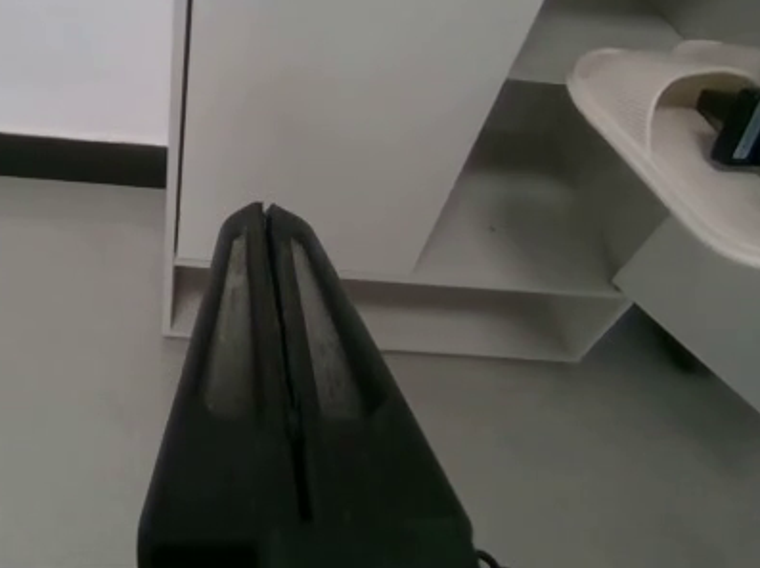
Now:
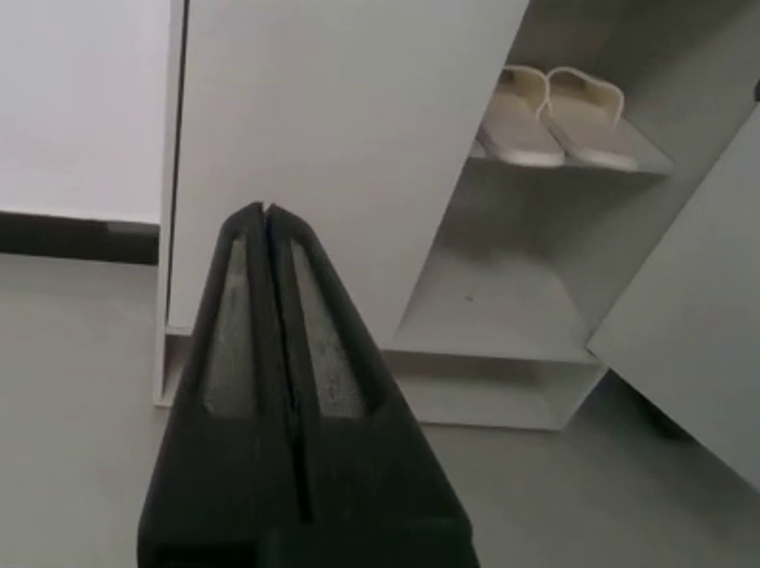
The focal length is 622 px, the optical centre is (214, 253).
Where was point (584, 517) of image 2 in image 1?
[595, 449]
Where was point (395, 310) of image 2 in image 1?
[415, 247]
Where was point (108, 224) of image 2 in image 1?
[117, 146]
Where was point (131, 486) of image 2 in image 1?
[141, 416]
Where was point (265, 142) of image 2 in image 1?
[284, 63]
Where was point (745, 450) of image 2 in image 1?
out of view
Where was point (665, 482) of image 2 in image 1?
[678, 416]
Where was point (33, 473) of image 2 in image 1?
[43, 403]
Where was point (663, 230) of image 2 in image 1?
hidden
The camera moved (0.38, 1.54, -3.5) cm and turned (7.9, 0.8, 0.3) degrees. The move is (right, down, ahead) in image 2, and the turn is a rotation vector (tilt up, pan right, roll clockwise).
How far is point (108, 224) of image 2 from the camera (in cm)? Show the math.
Same point in image 1: (117, 146)
Lens distortion: small
Corrected for the turn = (117, 146) rotated by (-7.9, -0.8, -0.3) degrees = (109, 233)
Disparity in y = 233 - 224 = 9 px, too small to triangulate
Estimated depth ≈ 96.0 cm
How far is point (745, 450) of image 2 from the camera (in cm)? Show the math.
Same point in image 1: out of view, so can't triangulate
Estimated depth ≈ 61.1 cm
